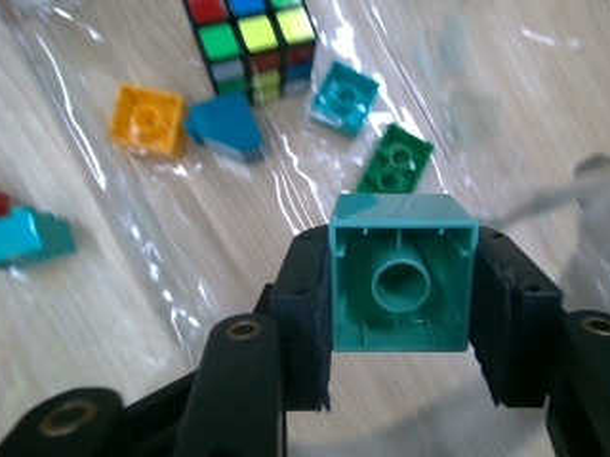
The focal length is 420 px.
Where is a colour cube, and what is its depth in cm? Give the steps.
Location: (256, 33)
Edge pixels: (201, 51), (313, 51)
Span in pixels = 313 - 201 = 112 px
Physical span ~ 5.4 cm
Distance from the camera = focal length * physical span / span in pixels = 420 * 5.4 / 112 = 20.2 cm
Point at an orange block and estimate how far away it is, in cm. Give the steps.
Location: (145, 128)
Edge pixels: (143, 152), (155, 91)
Span in pixels = sqrt((155 - 143)**2 + (152 - 91)**2) = 62 px
Physical span ~ 3.3 cm
Distance from the camera = focal length * physical span / span in pixels = 420 * 3.3 / 62 = 22.4 cm
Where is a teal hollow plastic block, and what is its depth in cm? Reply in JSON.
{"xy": [20, 238], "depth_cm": 19.0}
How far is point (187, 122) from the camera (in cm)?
21.5
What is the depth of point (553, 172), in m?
0.283
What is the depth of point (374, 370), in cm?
24.6
